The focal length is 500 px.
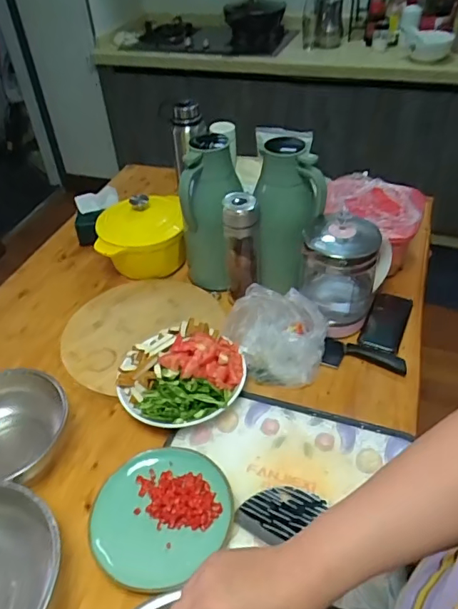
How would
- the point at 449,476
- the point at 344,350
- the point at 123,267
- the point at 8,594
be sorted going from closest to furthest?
the point at 449,476 < the point at 8,594 < the point at 344,350 < the point at 123,267

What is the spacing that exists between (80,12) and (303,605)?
110.03 inches

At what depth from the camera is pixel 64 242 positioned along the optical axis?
47.32 inches

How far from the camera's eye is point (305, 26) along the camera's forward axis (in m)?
1.775

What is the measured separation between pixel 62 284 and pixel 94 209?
0.215m

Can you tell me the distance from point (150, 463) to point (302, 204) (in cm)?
53.2

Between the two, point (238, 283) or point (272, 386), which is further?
point (238, 283)

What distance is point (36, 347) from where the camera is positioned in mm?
1041

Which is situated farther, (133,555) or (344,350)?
(344,350)

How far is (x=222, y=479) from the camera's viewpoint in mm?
722

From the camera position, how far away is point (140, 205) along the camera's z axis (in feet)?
3.546

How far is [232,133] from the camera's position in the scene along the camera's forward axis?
121.5cm

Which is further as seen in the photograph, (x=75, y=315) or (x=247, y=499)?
(x=75, y=315)

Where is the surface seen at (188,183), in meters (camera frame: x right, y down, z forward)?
(-0.074, -0.223, 0.921)

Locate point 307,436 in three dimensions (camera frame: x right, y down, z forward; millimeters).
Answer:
(126, 212, 796)

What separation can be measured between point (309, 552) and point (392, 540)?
0.216ft

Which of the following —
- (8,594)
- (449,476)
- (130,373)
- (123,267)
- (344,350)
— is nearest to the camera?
(449,476)

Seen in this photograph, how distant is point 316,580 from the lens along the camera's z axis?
39.0 centimetres

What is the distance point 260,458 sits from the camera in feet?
2.501

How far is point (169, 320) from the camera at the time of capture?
3.366 feet

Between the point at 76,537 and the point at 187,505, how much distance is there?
16.9cm

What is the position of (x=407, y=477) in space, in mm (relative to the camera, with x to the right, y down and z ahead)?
(148, 143, 412)

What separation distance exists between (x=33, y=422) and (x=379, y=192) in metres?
0.830
